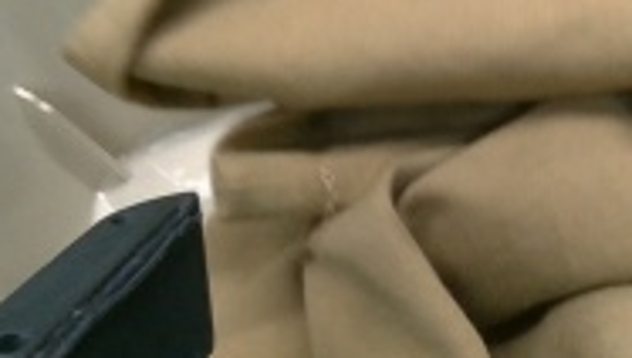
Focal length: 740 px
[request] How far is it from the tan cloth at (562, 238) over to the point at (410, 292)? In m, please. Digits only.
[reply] 0.024
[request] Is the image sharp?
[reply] No, it is rather blurry and low in detail.
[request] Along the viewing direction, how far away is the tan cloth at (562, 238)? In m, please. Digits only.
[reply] 0.102
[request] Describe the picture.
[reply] A close-up shows folded tan fabric with a dark gripper finger at the lower left and a shiny white object partly visible behind them.
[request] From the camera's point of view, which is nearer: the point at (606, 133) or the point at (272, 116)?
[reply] point at (606, 133)
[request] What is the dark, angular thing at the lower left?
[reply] It looks like a finger of the gripper.
